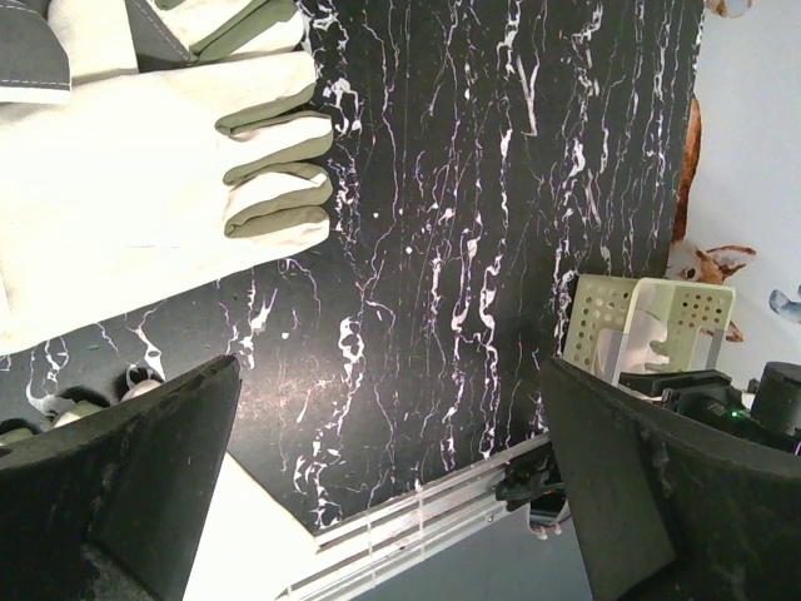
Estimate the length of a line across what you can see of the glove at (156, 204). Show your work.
Physical span ≈ 13.2 cm
Edges: (122, 76), (180, 292)
Span in the image = sqrt((180 - 122)^2 + (292 - 76)^2) = 224 px
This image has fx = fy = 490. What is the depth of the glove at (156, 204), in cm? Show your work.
Depth = focal length * physical span / span in the image = 490 * 13.2 / 224 = 28.9 cm
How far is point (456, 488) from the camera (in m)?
0.563
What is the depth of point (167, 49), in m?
0.294
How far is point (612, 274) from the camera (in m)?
0.661
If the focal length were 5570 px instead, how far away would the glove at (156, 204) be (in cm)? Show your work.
Depth = focal length * physical span / span in the image = 5570 * 13.2 / 224 = 328.2 cm
